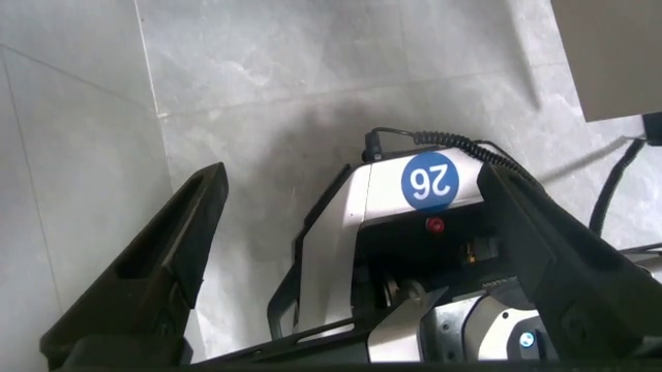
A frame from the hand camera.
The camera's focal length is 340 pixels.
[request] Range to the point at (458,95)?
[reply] 30.7 in.
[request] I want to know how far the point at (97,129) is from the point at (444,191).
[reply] 19.9 in.
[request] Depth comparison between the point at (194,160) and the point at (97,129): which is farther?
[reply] The point at (194,160).
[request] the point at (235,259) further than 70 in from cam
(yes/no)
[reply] No.
